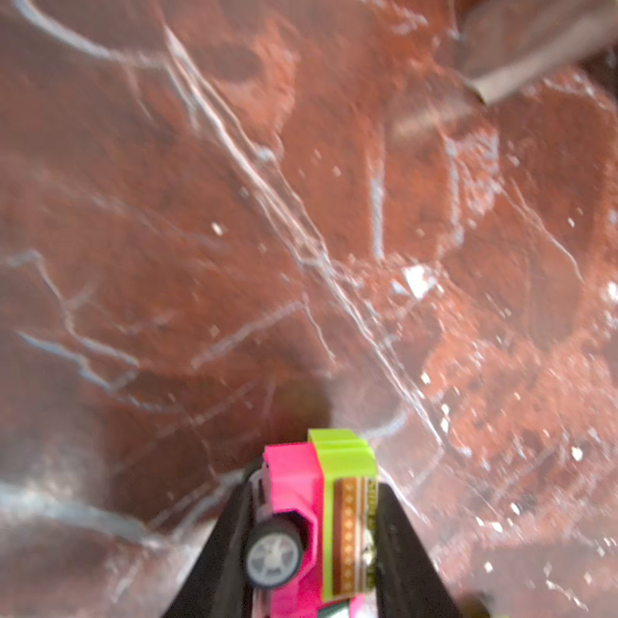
The horizontal offset in the image from the tool tip to the pink-and-green car is 1mm left.
The up/down move of the end effector in its own frame that lines it up with the pink-and-green car is 15mm up.
